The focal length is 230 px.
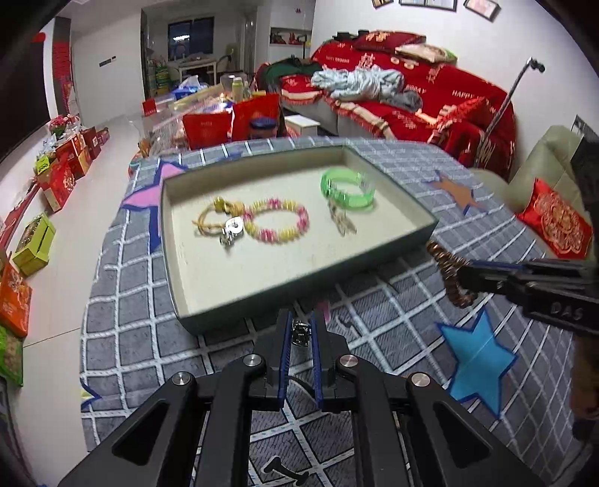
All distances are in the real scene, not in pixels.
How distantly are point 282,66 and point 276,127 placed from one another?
230.8 centimetres

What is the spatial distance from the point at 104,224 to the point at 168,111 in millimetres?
862

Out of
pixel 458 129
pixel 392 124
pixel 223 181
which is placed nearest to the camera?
pixel 223 181

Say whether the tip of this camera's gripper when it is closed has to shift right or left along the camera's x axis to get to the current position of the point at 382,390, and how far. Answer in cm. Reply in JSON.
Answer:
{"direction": "right", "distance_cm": 2.5}

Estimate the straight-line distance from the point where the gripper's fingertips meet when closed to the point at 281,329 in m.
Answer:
0.03

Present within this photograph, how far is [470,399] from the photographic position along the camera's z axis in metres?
0.14

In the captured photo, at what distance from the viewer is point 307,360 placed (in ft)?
0.54

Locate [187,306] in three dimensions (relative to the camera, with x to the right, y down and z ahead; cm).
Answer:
(-10.1, 4.4, 18.3)

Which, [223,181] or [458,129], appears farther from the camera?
[458,129]

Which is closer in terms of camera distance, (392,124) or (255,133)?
(255,133)

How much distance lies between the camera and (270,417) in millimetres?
134

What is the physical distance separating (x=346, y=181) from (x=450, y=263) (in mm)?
233

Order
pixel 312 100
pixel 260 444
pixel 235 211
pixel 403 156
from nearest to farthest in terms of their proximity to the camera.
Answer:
pixel 260 444
pixel 235 211
pixel 403 156
pixel 312 100

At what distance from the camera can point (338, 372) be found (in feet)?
0.25

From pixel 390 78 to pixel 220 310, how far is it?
6.526 ft

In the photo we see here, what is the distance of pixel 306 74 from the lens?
6.824 feet

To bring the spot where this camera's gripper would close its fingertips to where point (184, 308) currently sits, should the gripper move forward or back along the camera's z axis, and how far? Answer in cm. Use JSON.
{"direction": "forward", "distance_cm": 4.0}

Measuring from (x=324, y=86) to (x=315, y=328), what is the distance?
6.000ft

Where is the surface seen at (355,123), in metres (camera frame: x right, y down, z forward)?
(0.340, -0.845, 1.262)

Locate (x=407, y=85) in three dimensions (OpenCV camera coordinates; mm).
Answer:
(832, -1352, 1321)

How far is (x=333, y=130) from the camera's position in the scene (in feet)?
5.15

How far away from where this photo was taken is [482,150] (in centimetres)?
74.1

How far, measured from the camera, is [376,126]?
44.25 inches

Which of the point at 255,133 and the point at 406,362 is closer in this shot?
the point at 406,362

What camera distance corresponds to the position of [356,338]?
0.592 ft

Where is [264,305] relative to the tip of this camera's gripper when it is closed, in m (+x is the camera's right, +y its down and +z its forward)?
(-0.030, 0.004, 0.048)

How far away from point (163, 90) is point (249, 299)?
5.83 m
